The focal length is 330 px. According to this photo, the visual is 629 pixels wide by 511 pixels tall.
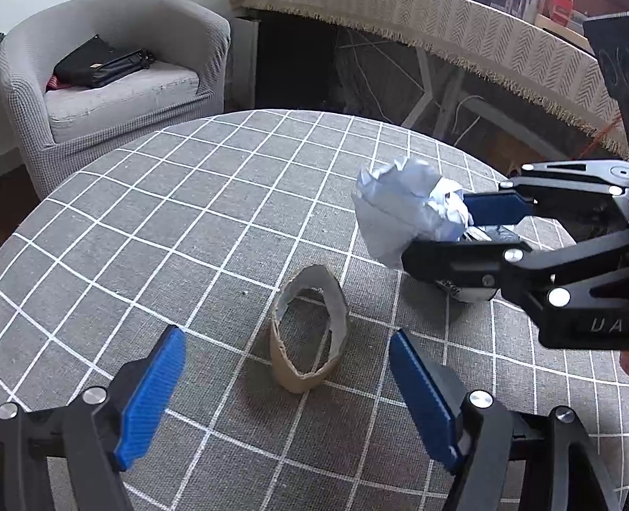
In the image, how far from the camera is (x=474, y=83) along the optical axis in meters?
0.888

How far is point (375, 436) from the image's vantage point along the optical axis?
12.6 centimetres

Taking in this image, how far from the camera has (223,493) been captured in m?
0.100

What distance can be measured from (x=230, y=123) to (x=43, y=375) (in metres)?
0.264

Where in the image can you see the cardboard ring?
(310, 328)

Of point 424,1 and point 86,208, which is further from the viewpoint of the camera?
point 424,1

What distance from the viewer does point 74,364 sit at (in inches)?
4.72

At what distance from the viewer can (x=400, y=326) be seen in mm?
166

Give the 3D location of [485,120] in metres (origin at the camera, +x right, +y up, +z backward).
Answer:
(0.586, 0.444, -0.931)

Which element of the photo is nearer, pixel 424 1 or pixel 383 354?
pixel 383 354

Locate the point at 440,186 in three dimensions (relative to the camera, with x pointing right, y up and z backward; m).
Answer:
(0.057, 0.030, -0.137)

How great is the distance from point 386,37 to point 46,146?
0.995 meters

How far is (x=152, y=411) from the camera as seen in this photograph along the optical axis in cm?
7.6

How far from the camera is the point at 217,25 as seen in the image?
2.506 feet

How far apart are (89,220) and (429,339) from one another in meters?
0.221

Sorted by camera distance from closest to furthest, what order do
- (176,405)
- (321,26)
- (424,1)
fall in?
1. (176,405)
2. (424,1)
3. (321,26)

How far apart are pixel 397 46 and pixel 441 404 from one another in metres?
1.523

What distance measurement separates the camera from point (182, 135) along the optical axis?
265 mm
